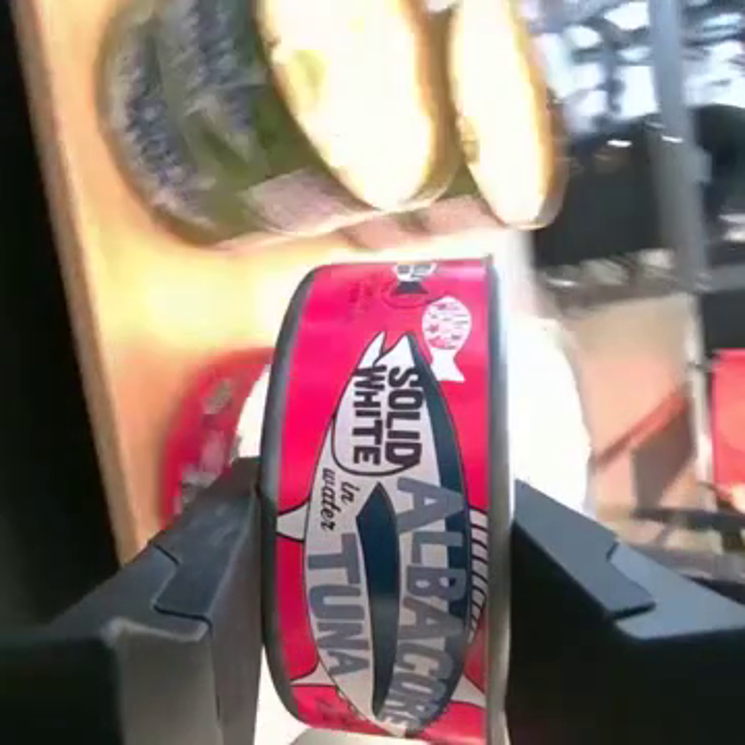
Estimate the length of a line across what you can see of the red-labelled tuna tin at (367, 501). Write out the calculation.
Physical size: about 3.1 cm
Opposite edges: (263, 501), (510, 501)
Apparent size = 510 - 263 = 247 px
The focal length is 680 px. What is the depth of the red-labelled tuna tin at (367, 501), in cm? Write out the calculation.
Depth = focal length * physical size / apparent size = 680 * 3.1 / 247 = 8.5 cm
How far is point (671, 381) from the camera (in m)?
3.960
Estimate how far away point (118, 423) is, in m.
0.185
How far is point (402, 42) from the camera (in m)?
0.192
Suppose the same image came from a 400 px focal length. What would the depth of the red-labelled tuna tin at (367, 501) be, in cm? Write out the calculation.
Depth = focal length * physical size / apparent size = 400 * 3.1 / 247 = 5.0 cm
